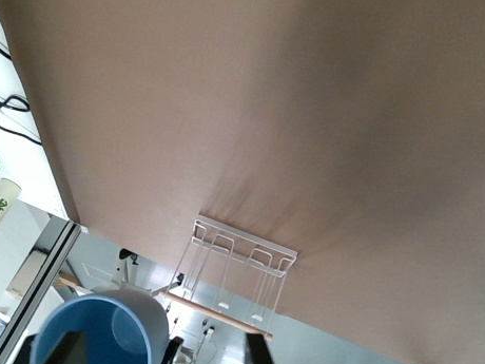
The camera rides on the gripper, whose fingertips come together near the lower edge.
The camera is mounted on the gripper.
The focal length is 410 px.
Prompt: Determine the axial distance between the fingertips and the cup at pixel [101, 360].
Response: 126 mm

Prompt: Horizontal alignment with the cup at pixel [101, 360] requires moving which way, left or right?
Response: left

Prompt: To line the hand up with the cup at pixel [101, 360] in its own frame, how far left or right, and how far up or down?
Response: left 55 mm / down 70 mm

